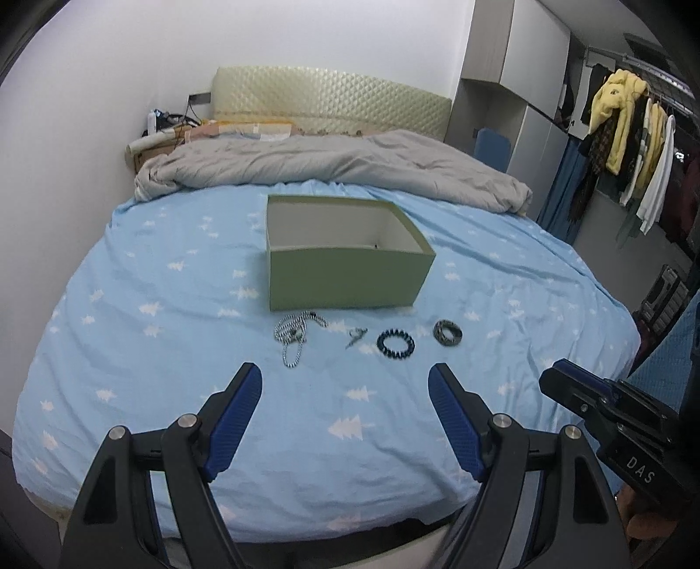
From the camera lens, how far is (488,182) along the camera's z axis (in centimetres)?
100.1

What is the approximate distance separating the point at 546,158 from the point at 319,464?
2.657 m

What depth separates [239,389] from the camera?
3.72 inches

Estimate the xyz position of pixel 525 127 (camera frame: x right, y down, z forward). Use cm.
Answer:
(140.4, -129.3, 143.4)

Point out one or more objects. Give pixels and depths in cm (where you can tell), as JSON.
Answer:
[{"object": "dark round bracelet", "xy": [395, 345]}, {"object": "thicker dark mottled ring-shaped bracelet", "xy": [447, 333]}, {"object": "clothes rail", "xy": [661, 79]}, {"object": "open rectangular cardboard box", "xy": [346, 280], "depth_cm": 38.4}, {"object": "crumpled grey duvet", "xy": [333, 169], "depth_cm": 82.3}, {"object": "bed", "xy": [175, 307], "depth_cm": 35.8}]

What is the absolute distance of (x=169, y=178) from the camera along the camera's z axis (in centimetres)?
63.1

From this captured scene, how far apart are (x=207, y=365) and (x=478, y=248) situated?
69.8 cm

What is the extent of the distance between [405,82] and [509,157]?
3.218ft

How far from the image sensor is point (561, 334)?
1.469ft

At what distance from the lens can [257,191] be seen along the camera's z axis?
719 mm

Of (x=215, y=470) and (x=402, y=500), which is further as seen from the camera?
(x=402, y=500)

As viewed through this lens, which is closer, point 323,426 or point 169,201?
point 323,426

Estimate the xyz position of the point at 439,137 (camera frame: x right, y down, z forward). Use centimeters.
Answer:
(77.0, -127.0, 182.4)

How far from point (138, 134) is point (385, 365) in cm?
188.1

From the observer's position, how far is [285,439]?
0.251 meters

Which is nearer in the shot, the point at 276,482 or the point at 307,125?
the point at 276,482

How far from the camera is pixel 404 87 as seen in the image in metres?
1.520

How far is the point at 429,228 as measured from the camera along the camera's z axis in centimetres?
72.0
